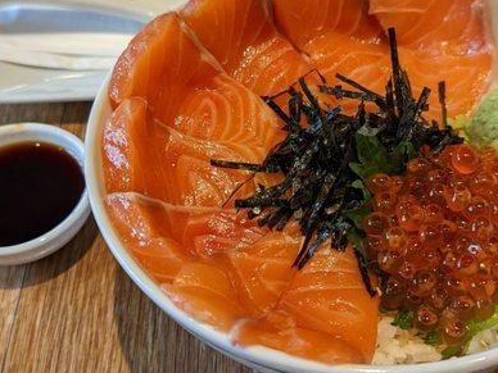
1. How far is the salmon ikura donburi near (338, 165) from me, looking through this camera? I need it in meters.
~0.299 meters
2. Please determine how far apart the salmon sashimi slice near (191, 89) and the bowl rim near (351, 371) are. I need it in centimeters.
~12.9 centimeters
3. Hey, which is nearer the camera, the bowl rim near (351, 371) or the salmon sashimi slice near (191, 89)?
The bowl rim
